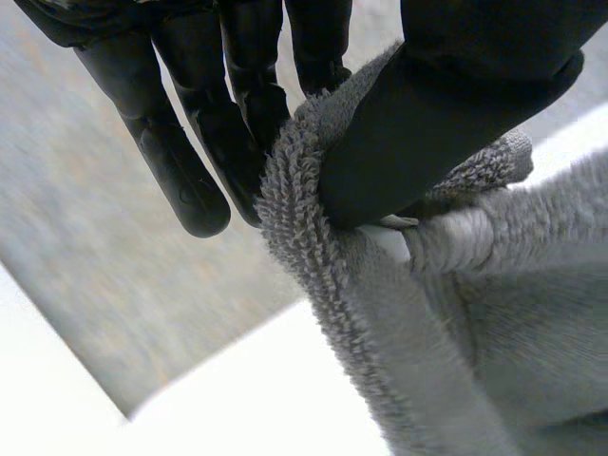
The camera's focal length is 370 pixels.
Input: In this photo, does the spot at (12, 228) lie less than 1 meter from the point the shot was taken from? (Y/N)
Output: Y.
Input: Give the depth of the spot at (176, 338) relative to the camera. Use m. Digits only.
Output: 0.679
Input: From the camera, how far is the spot at (197, 270)? Use m. Digits only.
Output: 0.673
Input: i need the depth for the spot at (145, 397)
Use m. Digits only.
Output: 0.677
Input: Camera distance of the spot at (268, 395)? Use m. Digits only.
Output: 0.490
